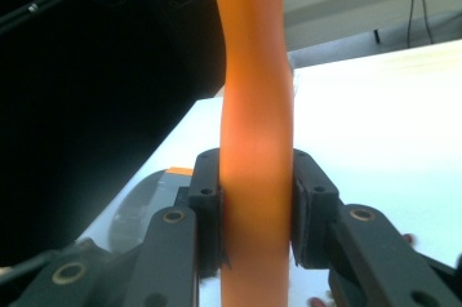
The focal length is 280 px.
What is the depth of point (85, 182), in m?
1.09
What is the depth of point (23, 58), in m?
0.95
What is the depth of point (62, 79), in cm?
103.3
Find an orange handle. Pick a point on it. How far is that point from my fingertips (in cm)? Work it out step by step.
Where the fingertips would meet: at (247, 170), depth ≈ 11.2 cm
Orange handle: at (257, 110), depth ≈ 7.9 cm
Ahead = object depth − fingertip depth = 7.9 − 11.2 = -3.3 cm
Right of the fingertips ≈ 0.0 cm
Down from the fingertips ≈ -1.9 cm
Straight-line distance = √(ahead² + right² + down²) = √((-3.3)² + 0.0² + (-1.9)²) = 3.8 cm
